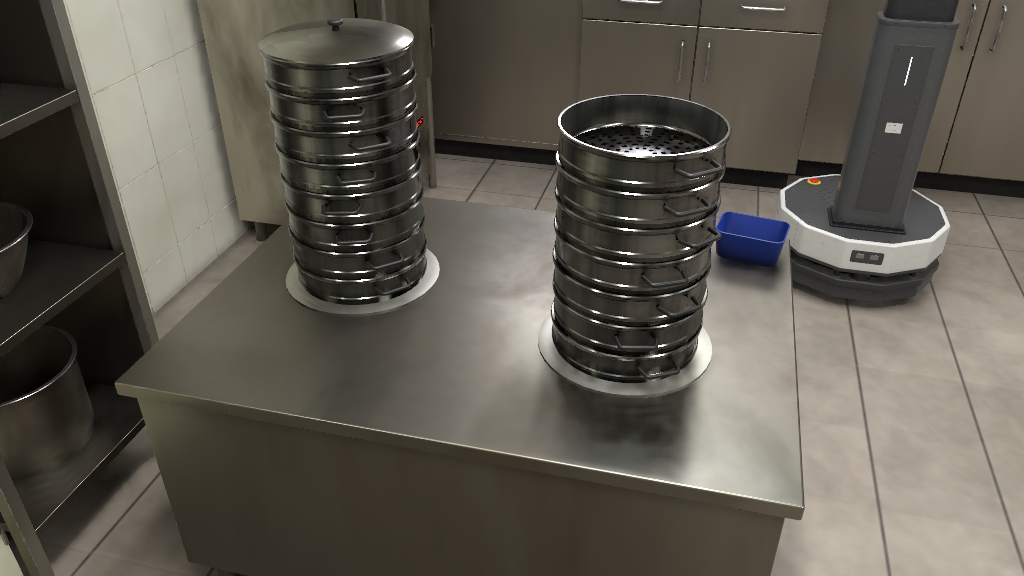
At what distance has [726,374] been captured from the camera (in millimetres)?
1491

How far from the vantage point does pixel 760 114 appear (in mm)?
3367

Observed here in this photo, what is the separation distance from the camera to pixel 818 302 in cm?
282.4

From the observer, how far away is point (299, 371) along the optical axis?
1.500 m

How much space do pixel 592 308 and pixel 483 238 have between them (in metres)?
0.586

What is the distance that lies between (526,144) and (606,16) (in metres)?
0.679

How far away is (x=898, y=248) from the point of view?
8.676 ft

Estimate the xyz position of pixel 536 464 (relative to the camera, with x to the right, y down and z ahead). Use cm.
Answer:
(3.9, 28.2, 131.3)

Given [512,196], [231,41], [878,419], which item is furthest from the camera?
[512,196]

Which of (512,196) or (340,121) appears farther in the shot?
(512,196)

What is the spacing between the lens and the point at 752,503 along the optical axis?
124.1 cm

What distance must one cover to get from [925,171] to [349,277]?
281.1cm

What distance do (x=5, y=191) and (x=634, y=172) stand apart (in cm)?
147.7

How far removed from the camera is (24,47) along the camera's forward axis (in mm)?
1651

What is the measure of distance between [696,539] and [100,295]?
148.4 centimetres

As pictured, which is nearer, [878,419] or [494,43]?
[878,419]

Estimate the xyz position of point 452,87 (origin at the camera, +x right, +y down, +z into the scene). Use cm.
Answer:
(-26.6, -89.5, 366.9)

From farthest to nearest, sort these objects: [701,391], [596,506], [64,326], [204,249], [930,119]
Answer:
[204,249] → [930,119] → [64,326] → [701,391] → [596,506]

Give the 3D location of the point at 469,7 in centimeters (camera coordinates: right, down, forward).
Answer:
(-17.9, -118.1, 346.2)

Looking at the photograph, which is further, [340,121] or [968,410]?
[968,410]

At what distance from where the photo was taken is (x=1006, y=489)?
2.089 metres

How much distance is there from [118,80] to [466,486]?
179.7 centimetres

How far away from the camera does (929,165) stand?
3459 mm
